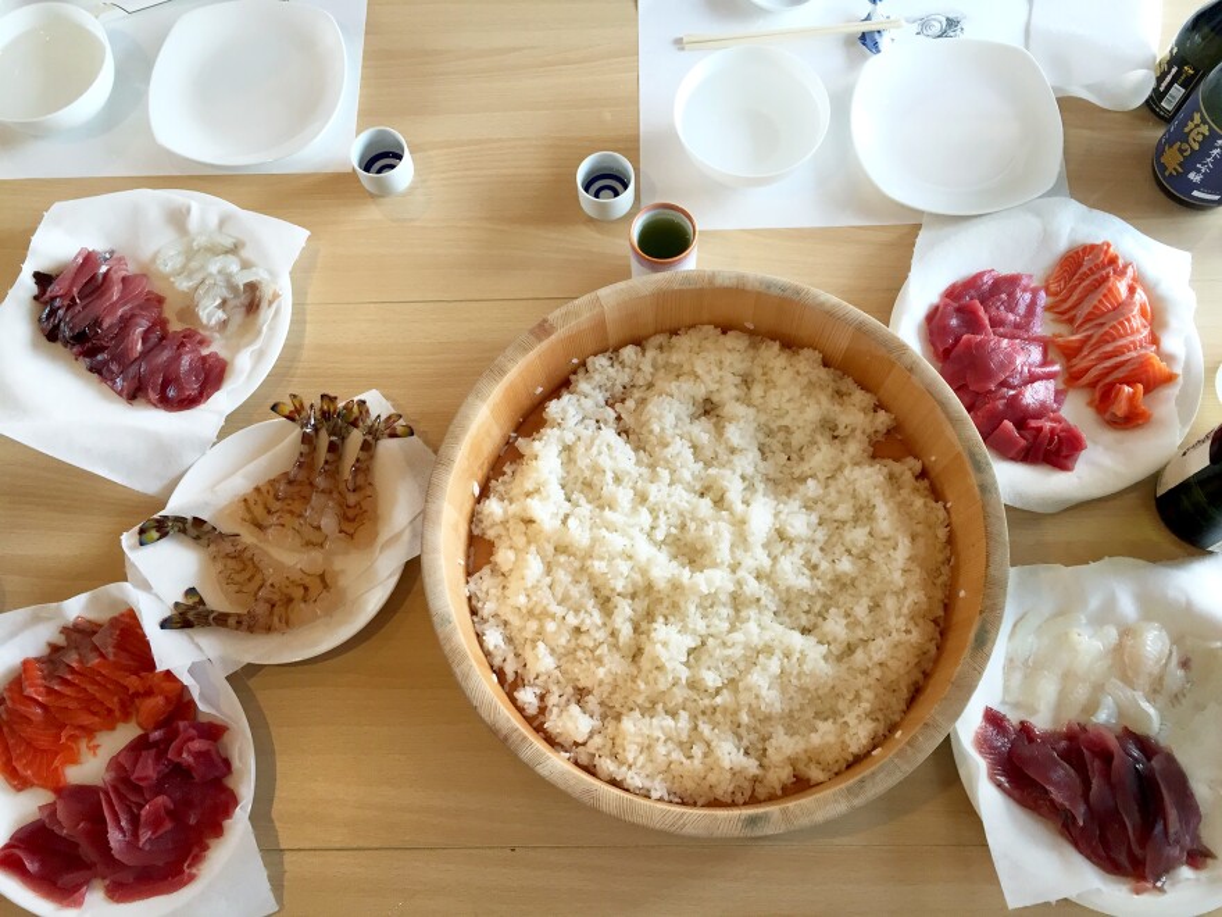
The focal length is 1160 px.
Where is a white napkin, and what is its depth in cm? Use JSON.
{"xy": [1038, 256], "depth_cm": 108.0}
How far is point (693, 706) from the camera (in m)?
0.906
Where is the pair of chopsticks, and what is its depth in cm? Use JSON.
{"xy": [788, 34], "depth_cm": 116.7}
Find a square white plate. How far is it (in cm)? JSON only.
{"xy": [956, 125], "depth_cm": 114.5}
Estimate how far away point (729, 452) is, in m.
0.983
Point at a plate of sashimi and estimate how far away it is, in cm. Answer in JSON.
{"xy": [1057, 343], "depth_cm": 104.4}
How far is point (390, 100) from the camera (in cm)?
119.2
